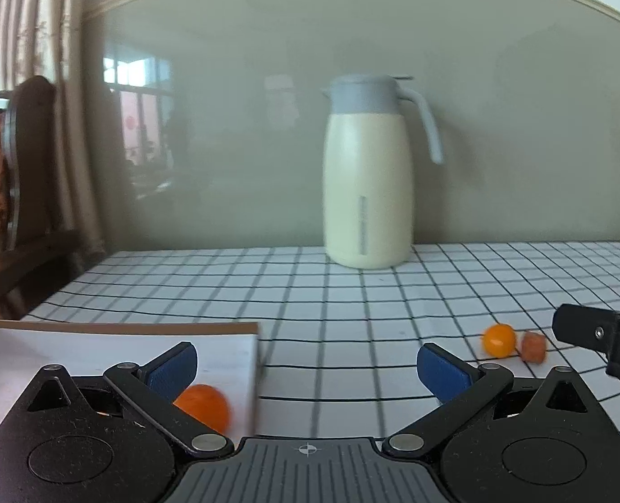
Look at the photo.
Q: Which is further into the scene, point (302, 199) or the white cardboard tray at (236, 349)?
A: point (302, 199)
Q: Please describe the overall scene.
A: A cream jug with a grey top stands towards the back of a table whose white surface bears a dark grid pattern. A white-lined box holding an orange object is at the lower left, and two more small objects, one orange and one reddish-brown, lie on the right. Black gripper fingers with blue pads appear in the foreground, while part of a dark wooden chair and a curtain are visible on the left.
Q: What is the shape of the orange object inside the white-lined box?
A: Round, like a ball.
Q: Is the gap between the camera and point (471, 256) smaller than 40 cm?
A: nope
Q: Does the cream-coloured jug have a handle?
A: Yes, the jug has a handle.
